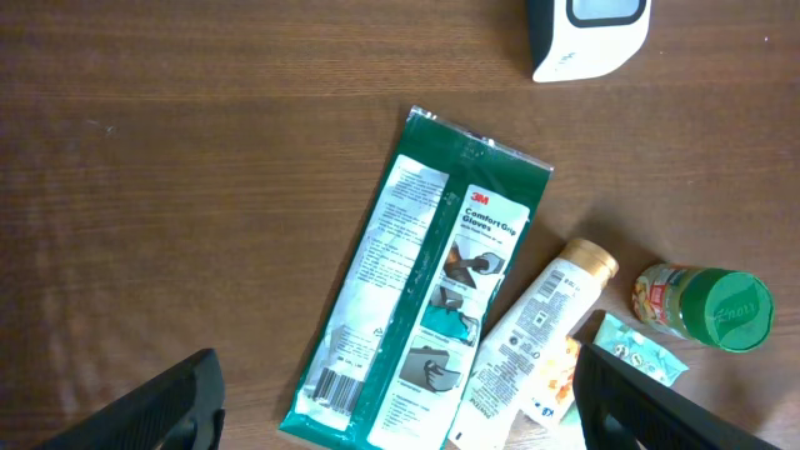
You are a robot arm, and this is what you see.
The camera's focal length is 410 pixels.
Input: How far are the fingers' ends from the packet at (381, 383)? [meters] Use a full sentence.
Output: Measured from the fingertips, the packet at (381, 383) is 0.271m away.
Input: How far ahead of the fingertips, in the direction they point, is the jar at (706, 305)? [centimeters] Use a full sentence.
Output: Projected onto the approach axis, the distance from the fingertips to the jar at (706, 305) comes to 19.3cm.
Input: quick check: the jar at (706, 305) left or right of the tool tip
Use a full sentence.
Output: Aligning the TCP with the jar at (706, 305) requires a shift to the right.
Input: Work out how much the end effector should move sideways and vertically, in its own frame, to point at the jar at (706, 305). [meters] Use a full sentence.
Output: The in-plane displacement from the gripper axis to the jar at (706, 305) amounts to 0.248m right and 0.129m down.
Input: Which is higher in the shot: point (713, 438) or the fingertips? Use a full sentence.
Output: The fingertips are higher in the shot.
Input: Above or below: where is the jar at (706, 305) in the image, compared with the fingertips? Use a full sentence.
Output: The jar at (706, 305) appears above the fingertips in the image.
